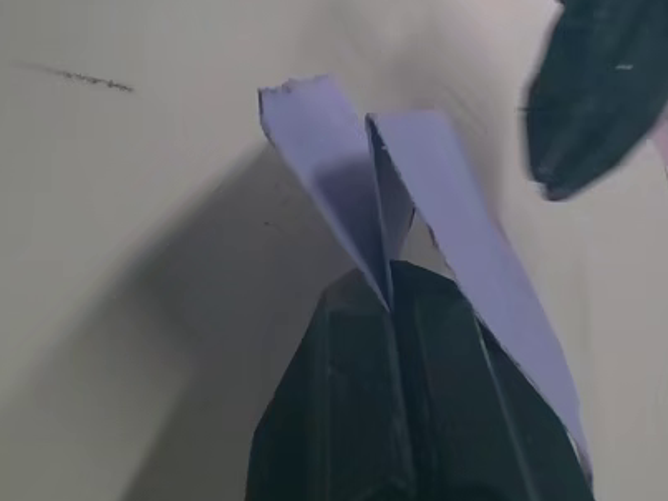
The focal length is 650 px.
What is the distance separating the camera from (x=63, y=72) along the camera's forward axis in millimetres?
101

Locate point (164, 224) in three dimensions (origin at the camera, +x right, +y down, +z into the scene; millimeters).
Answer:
(-28, -4, 105)

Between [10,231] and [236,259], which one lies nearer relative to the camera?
[10,231]

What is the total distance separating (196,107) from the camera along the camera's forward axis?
12.2cm

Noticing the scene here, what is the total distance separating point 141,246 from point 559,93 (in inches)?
4.49

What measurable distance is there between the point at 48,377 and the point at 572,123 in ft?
0.430

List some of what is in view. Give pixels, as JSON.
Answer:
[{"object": "paper", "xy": [368, 178]}]

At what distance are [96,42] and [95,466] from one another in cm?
6.9

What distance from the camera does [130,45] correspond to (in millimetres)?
114

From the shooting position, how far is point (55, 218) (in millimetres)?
91

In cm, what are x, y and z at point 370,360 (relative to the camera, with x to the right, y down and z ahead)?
(0.4, 1.1, 6.9)

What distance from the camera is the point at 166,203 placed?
0.107 m

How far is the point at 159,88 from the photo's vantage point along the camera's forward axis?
0.381 feet

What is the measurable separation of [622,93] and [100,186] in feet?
0.414

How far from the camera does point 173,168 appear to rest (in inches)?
4.38

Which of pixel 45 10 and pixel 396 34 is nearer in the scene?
pixel 45 10

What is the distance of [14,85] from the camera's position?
0.093 metres

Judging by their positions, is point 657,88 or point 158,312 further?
point 657,88
